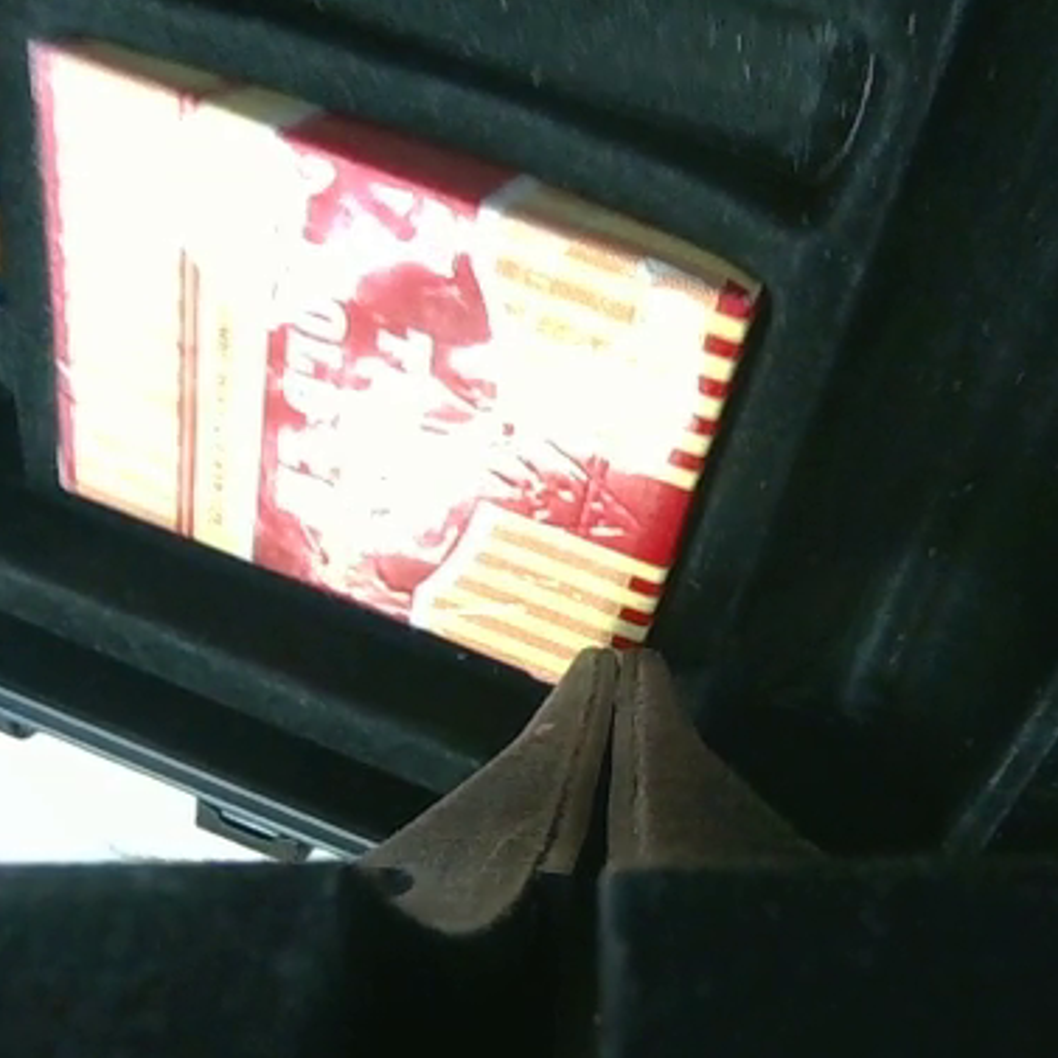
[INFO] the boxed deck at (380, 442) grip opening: 8.9 centimeters
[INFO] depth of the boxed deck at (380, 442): 14.0 centimeters
